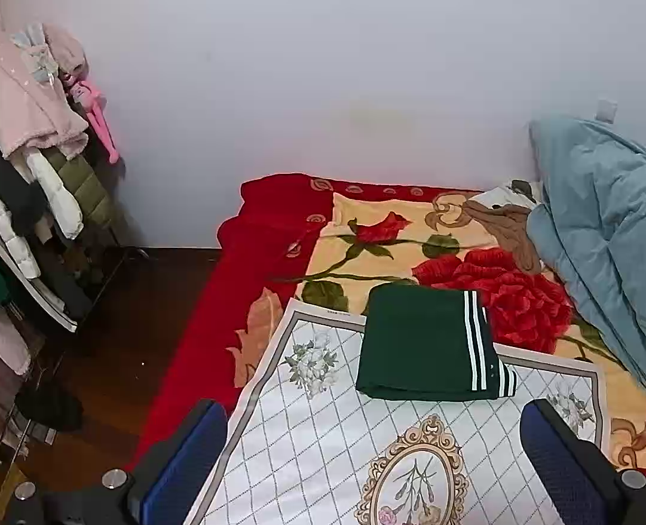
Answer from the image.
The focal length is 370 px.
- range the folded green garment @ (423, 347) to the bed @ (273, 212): 70.7 cm
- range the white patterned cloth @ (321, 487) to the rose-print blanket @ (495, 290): 66.3 cm
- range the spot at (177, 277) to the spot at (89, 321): 52.9 cm
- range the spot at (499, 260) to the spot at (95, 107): 162.8 cm
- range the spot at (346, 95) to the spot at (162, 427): 109.4 cm
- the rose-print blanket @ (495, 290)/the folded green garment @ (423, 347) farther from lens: The rose-print blanket
